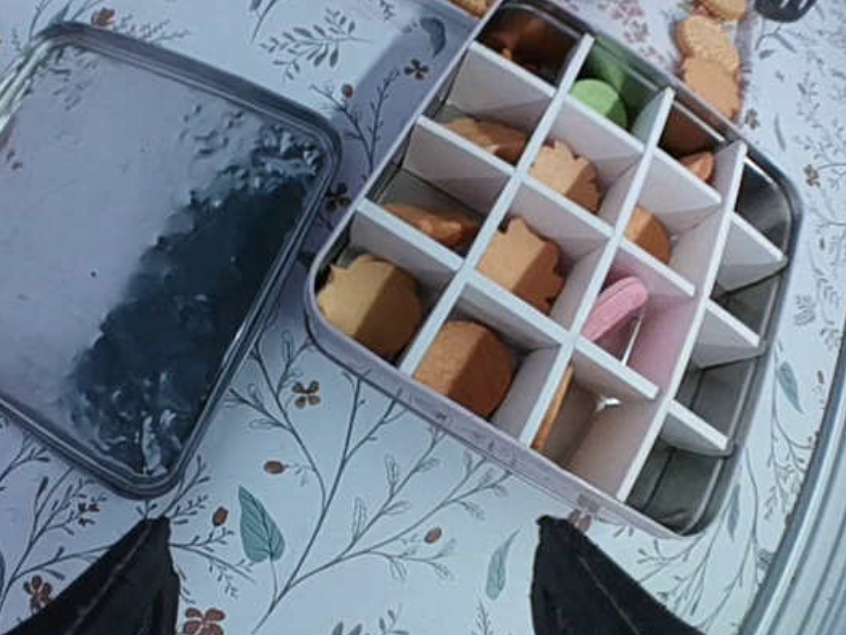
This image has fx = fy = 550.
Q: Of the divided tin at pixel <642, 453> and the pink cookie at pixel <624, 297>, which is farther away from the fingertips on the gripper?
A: pink cookie
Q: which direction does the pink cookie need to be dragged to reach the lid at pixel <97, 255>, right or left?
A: left
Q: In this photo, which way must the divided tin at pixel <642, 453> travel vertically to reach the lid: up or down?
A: up
